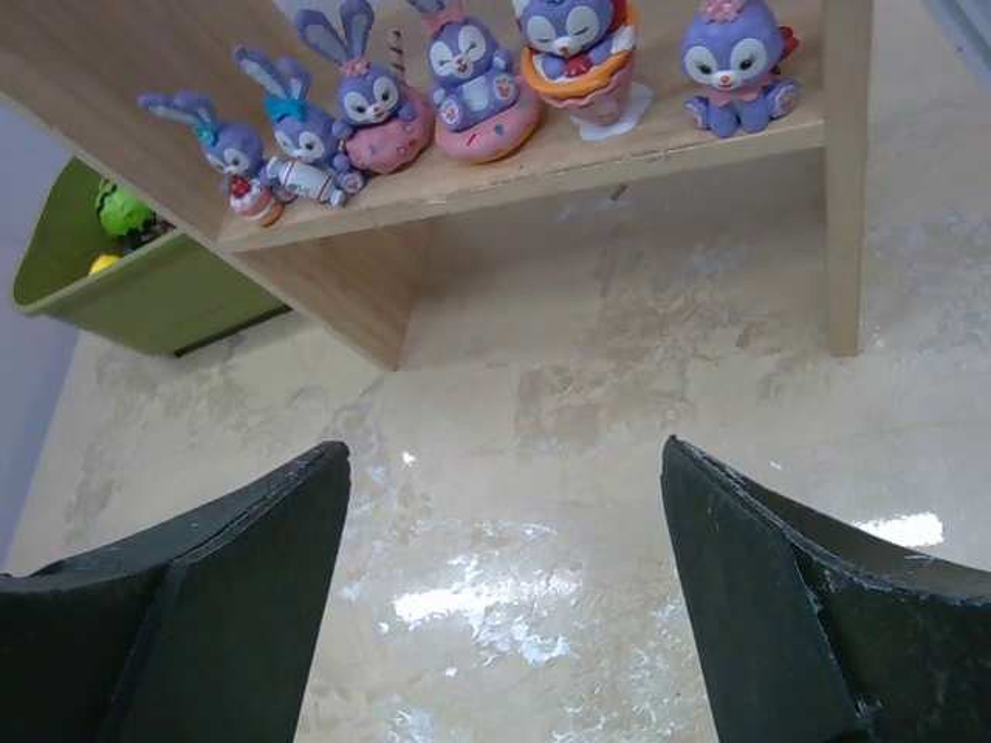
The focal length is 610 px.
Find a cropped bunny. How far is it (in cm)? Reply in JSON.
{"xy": [233, 147], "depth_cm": 35.5}
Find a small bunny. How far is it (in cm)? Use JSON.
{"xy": [476, 89], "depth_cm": 30.1}
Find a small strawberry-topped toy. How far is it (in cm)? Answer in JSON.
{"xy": [734, 45], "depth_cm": 21.5}
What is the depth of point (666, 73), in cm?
28.6
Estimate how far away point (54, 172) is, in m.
0.808
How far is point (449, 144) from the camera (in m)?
0.310
